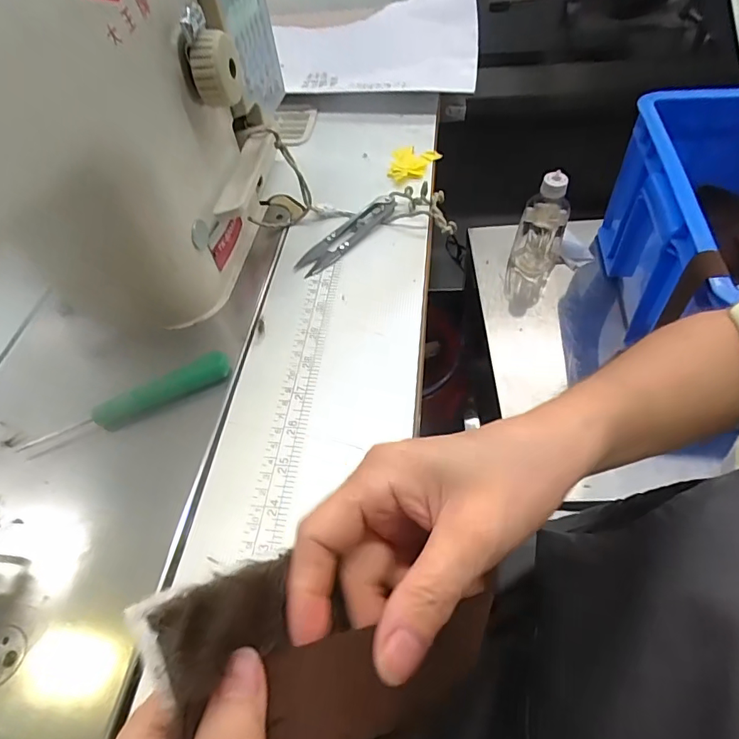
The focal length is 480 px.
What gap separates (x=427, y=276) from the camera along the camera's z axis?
38.3cm

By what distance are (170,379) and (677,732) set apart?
308mm

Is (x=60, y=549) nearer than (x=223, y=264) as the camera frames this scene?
Yes

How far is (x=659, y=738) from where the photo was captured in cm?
18.6

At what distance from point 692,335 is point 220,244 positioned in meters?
0.322

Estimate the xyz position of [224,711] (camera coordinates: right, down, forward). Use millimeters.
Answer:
(-41, 96, 136)

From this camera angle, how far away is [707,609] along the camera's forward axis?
17.4 centimetres

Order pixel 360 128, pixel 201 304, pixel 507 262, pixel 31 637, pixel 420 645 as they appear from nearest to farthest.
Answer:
pixel 420 645, pixel 31 637, pixel 201 304, pixel 360 128, pixel 507 262

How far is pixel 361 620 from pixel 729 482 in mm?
149

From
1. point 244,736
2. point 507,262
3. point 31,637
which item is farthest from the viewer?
point 507,262

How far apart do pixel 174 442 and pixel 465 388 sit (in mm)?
638

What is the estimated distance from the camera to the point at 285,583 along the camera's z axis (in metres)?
0.173

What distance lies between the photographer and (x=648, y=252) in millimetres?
653

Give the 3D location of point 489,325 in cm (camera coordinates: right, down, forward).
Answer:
(17.5, -6.5, 70.8)

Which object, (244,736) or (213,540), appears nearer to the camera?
(244,736)

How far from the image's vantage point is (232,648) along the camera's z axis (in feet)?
0.484

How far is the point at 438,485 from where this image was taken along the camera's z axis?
174 mm

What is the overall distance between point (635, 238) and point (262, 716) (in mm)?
676

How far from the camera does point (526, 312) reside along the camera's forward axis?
0.669 m

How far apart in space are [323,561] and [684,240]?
0.501 meters

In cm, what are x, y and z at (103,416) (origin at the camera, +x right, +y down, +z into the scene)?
(-16.8, 3.0, 30.7)

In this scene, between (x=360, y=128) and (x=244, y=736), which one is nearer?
(x=244, y=736)

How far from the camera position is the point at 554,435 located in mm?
190
